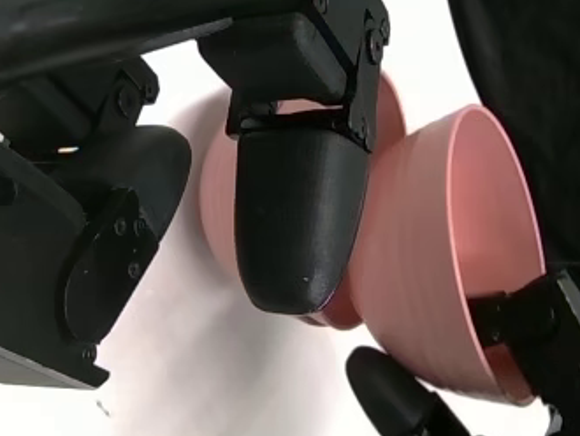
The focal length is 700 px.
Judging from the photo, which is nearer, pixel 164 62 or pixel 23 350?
pixel 23 350

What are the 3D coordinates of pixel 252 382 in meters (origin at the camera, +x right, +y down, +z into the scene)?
(-0.020, 0.085, 0.369)

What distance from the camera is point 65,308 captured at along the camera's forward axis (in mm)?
98

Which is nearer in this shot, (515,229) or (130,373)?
(130,373)

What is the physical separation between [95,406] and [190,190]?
0.102 m

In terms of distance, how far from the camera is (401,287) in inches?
10.22

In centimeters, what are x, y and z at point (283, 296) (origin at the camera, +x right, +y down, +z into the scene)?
(-0.1, 1.5, 13.4)

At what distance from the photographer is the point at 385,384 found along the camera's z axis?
0.892ft

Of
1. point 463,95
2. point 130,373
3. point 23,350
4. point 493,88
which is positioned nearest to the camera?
point 23,350

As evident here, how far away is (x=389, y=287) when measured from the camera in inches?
10.42

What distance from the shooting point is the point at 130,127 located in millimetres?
132

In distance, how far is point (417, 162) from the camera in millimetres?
265

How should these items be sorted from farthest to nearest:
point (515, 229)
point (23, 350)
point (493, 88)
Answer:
point (493, 88), point (515, 229), point (23, 350)

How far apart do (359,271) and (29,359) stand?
0.194 metres

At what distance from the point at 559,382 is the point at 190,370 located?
16.6 cm

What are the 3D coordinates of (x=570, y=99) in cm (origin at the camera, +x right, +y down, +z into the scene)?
(36.6, -15.5, 90.0)

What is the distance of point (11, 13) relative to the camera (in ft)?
0.205

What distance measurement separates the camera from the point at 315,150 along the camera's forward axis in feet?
0.439

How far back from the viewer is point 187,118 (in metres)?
0.320

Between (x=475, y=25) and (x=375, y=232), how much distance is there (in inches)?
28.08

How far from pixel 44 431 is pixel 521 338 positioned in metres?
0.181

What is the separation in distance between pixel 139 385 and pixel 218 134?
0.119 meters

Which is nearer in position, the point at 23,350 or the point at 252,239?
the point at 23,350
